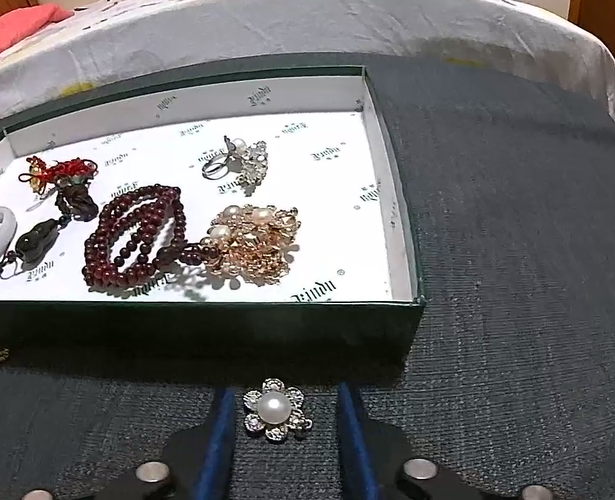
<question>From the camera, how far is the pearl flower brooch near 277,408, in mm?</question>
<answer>117 millimeters</answer>
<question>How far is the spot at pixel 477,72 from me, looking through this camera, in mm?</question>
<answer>409 millimeters</answer>
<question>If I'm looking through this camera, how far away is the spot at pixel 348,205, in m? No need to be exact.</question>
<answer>0.20 meters</answer>
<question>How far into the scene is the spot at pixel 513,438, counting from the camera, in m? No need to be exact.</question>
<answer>0.11 meters</answer>
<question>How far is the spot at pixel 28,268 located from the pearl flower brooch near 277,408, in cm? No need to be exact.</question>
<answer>17 centimeters</answer>
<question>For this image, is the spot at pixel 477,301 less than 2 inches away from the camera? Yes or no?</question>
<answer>no</answer>
